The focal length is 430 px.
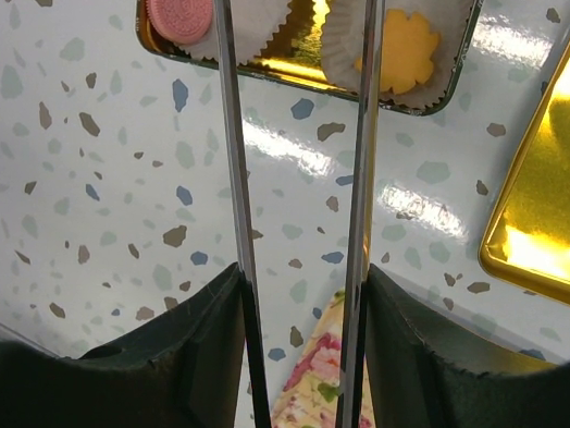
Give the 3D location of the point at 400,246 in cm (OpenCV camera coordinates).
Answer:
(7.8, 2.2, 28.2)

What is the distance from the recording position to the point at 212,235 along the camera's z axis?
33.0 centimetres

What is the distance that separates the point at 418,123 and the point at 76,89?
0.250m

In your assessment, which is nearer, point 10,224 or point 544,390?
point 544,390

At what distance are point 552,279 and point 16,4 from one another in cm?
41.3

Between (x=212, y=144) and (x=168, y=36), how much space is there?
80 mm

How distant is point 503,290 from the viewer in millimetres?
269

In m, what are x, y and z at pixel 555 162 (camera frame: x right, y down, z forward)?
(0.153, -0.029, 0.234)

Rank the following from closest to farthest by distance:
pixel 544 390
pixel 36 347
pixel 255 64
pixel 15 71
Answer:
pixel 544 390 < pixel 255 64 < pixel 15 71 < pixel 36 347

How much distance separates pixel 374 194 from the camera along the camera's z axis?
0.277m

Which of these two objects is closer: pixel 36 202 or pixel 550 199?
pixel 550 199

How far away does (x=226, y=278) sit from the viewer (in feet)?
0.413

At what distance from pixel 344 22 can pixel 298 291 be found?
0.187m

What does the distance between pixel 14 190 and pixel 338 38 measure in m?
0.315

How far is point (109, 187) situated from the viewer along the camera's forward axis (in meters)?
0.349

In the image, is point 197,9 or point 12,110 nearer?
point 197,9

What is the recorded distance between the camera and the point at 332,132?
0.273m

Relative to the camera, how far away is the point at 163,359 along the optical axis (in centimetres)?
6.7

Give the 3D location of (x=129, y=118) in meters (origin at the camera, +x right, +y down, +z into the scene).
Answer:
(-0.113, -0.070, 0.320)

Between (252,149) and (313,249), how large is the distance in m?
0.082

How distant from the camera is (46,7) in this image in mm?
314

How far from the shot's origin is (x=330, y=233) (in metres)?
0.297

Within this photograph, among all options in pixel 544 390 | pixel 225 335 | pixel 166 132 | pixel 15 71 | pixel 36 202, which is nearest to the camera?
pixel 544 390
